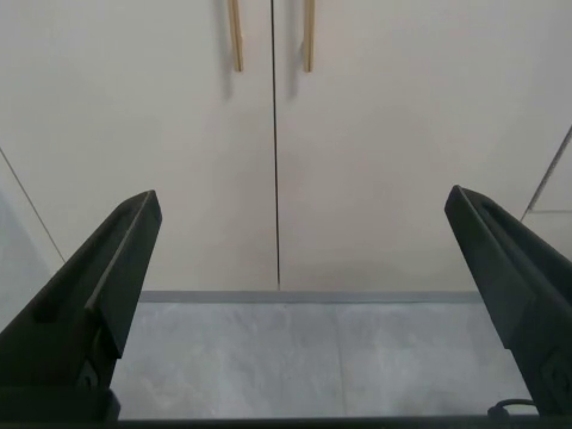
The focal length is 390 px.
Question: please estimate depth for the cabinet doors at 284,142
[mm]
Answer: 534 mm

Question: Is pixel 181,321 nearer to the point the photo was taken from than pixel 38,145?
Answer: no

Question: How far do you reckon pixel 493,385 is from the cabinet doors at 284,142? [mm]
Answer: 620 mm

